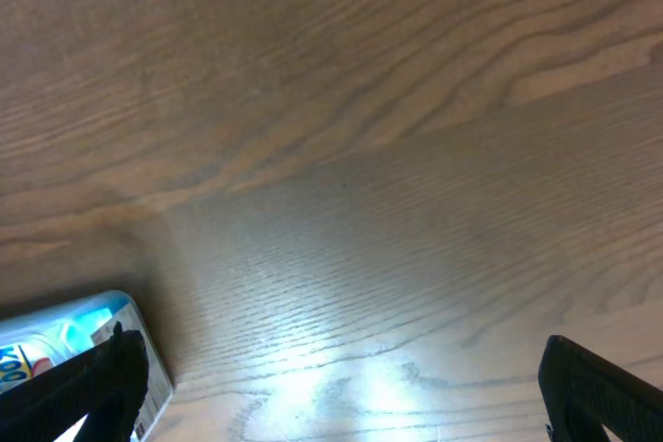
How far does the TCP still need to travel forward to reach the level of the blue-and-white pack at x=27, y=357, in mm? 166 millimetres in the pointing direction.
am i left of the blue-and-white pack at x=27, y=357
Return a boolean. false
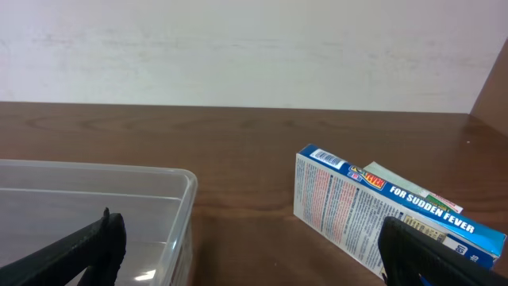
How far does the TCP still need to travel forward to reach the level of the blue box at x=381, y=210, in mm? 106 millimetres in the pointing direction.
am i left of the blue box at x=381, y=210
Return a boolean. true
